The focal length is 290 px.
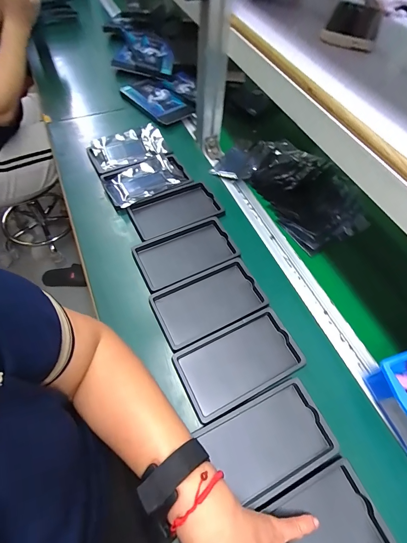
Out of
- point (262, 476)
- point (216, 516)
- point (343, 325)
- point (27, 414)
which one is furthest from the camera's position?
point (343, 325)

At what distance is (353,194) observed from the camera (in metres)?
0.541

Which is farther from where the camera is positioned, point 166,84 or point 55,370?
point 166,84

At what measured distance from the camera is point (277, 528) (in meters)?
0.275

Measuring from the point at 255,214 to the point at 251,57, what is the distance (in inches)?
10.83

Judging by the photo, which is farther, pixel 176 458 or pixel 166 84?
pixel 166 84

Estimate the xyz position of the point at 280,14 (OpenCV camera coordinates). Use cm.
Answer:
(12.6, -41.7, 47.0)

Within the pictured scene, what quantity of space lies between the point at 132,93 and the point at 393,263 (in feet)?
2.289

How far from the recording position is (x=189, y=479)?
0.820 ft

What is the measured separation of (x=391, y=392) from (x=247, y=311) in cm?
19.5

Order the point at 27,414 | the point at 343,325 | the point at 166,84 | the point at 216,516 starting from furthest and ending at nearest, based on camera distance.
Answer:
the point at 166,84
the point at 343,325
the point at 216,516
the point at 27,414

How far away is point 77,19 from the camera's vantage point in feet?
2.933

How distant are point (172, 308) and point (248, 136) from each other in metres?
0.471

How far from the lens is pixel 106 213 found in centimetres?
52.2

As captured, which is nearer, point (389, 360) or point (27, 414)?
point (27, 414)

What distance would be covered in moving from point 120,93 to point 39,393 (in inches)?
27.42

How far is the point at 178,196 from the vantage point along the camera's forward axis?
1.818 feet

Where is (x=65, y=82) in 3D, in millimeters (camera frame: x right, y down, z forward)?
(-427, -581, 890)

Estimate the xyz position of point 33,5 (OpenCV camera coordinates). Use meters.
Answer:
(-0.410, -0.643, 0.698)

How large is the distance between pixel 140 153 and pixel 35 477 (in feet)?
1.829

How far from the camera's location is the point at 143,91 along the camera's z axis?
715mm

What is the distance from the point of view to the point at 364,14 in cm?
49.6

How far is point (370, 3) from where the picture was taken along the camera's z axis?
46.4cm
